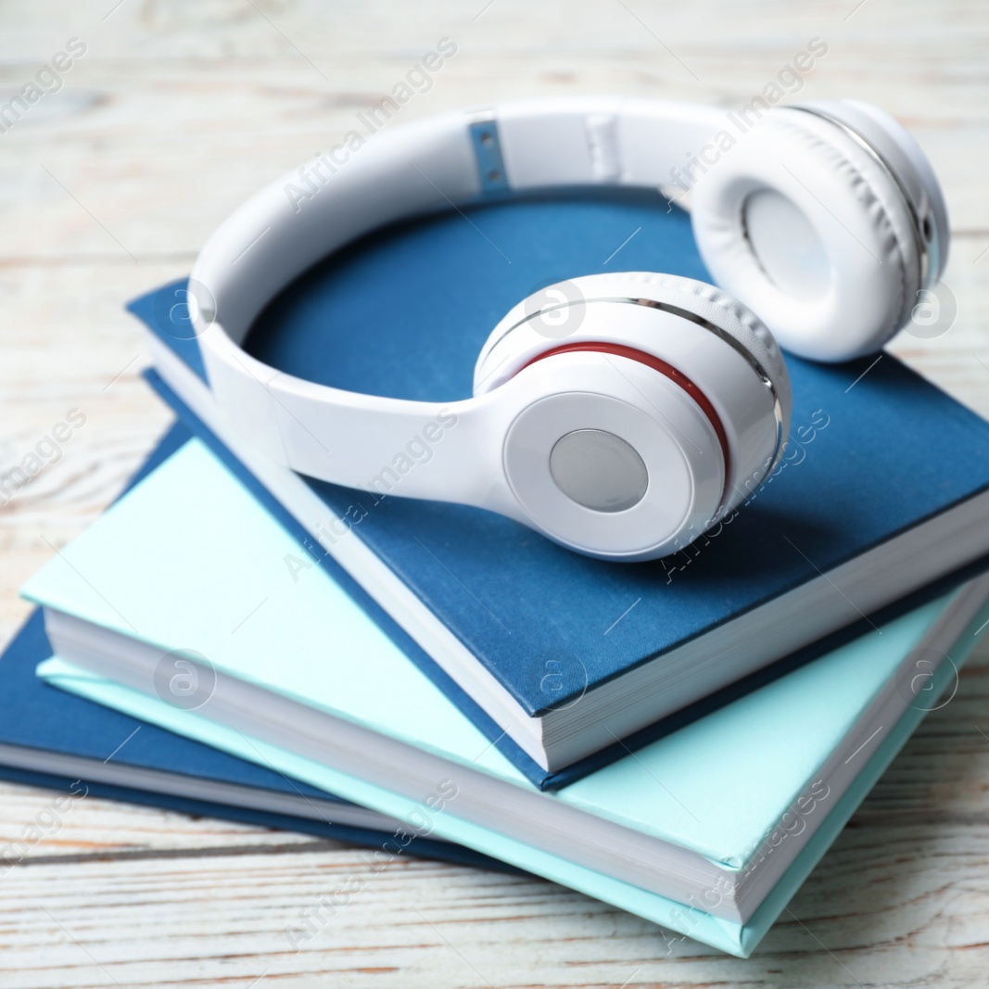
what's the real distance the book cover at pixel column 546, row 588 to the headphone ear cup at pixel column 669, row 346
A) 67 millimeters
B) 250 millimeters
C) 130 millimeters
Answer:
A)
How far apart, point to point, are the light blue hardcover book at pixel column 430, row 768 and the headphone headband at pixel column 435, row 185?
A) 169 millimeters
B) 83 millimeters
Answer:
A)
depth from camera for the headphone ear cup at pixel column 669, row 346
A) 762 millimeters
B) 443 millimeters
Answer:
B)
